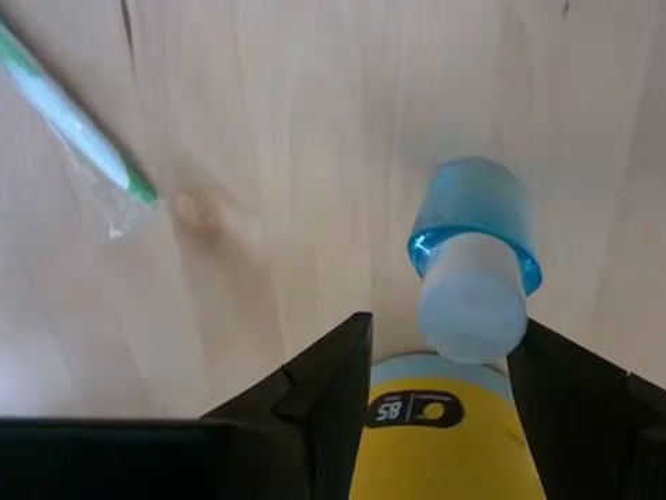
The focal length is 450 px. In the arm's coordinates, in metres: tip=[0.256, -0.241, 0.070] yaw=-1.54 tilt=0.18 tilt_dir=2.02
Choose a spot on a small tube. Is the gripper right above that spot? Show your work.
Small tube: pixel (469, 293)
Going straight down, the gripper lands at: (438, 332)
Gap right in the picture ≈ 0.007 m
Gap up in the picture ≈ 0.018 m
Picture right, in the arm's axes = (cos(yaw), sin(yaw)) = (cos(-1.54), sin(-1.54)) = (0.031, -1.000)
Picture up, in the arm's axes = (-sin(yaw), cos(yaw)) = (1.000, 0.031)
Move = gap right * picture right + gap up * picture up = 0.007 * (0.031, -1.000) + 0.018 * (1.000, 0.031) = (0.018, -0.006) m
Target = tip + move = (0.256, -0.241) + (0.018, -0.006) = (0.274, -0.247) m
Distance to move = sqrt(0.018^2 + (-0.006)^2) = 0.019 m
Lined up (within 0.02 m)? 0.019 < 0.02, so yes
